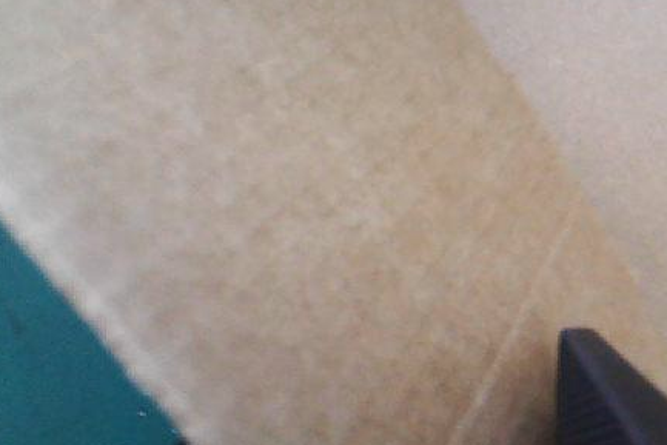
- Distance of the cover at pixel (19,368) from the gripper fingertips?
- About 6.6 inches.
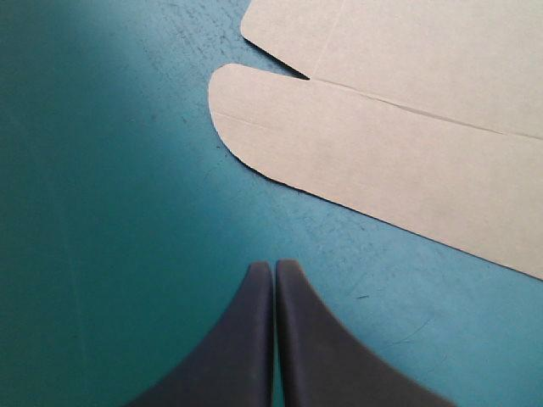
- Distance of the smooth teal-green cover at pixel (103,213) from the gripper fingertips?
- About 12.3 inches.
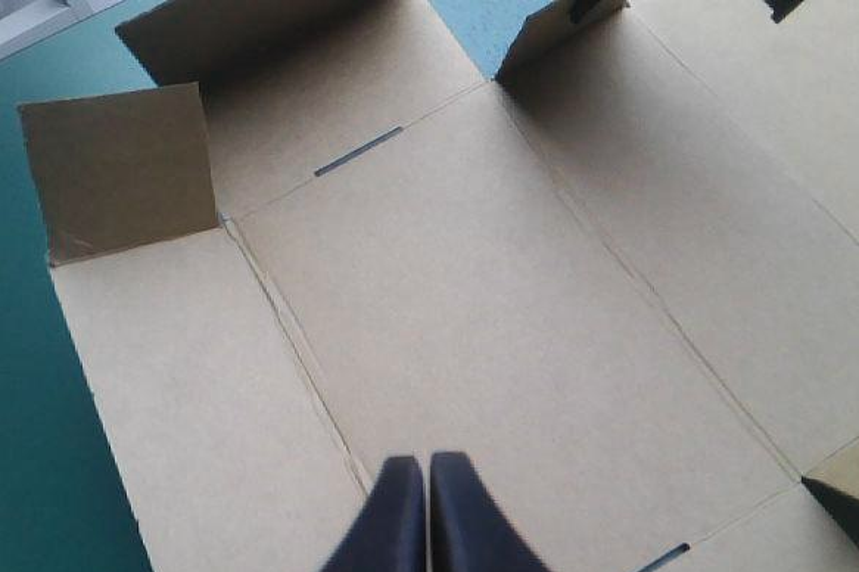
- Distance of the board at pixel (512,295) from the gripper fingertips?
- About 11.8 inches.
